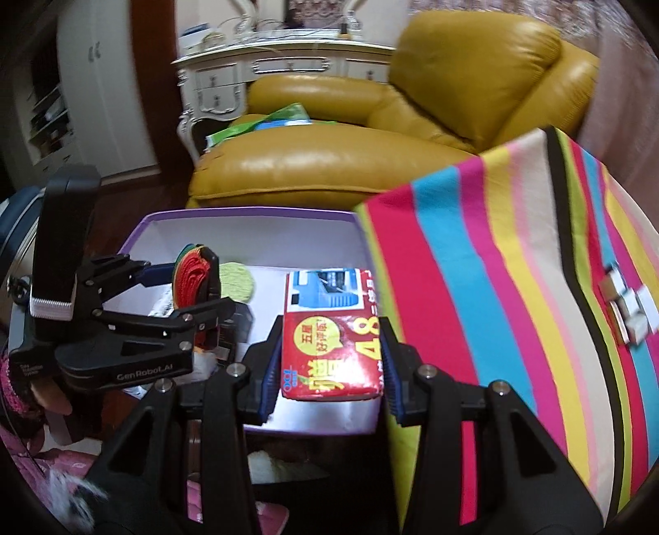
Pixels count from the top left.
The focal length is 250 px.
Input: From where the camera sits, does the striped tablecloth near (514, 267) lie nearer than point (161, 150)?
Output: yes
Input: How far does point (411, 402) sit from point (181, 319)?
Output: 0.126 m
